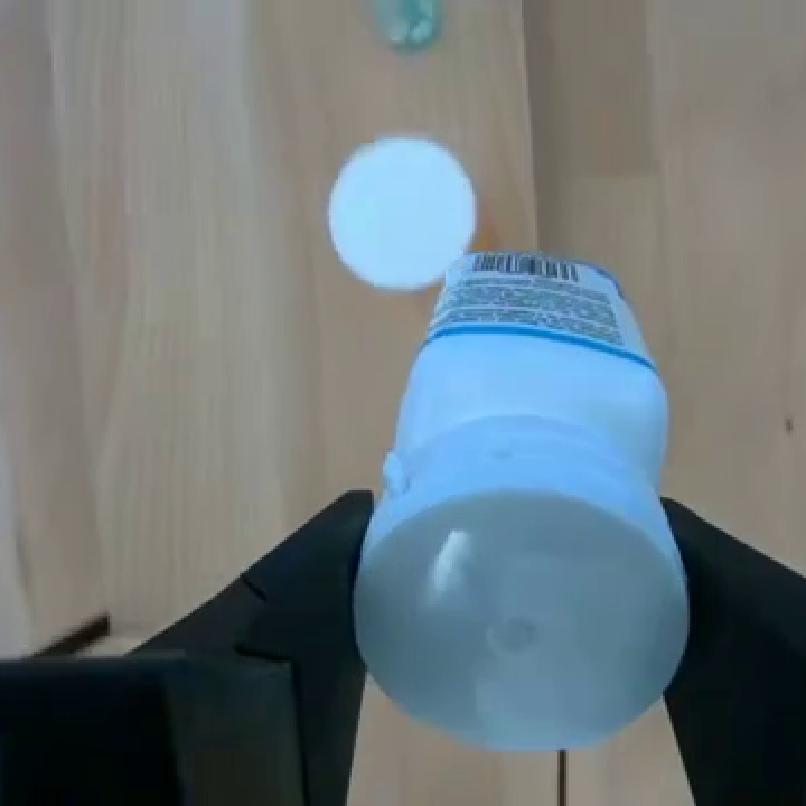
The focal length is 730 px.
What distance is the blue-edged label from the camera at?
11.6 cm
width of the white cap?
4.5 cm
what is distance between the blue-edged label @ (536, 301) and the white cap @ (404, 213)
11.2 cm
